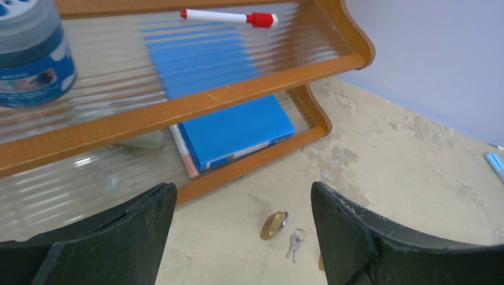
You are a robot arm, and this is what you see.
lateral correction for the smaller brass padlock near (275,222) = Right by 33mm.
gripper approach offset of the smaller brass padlock near (275,222) = 68mm.
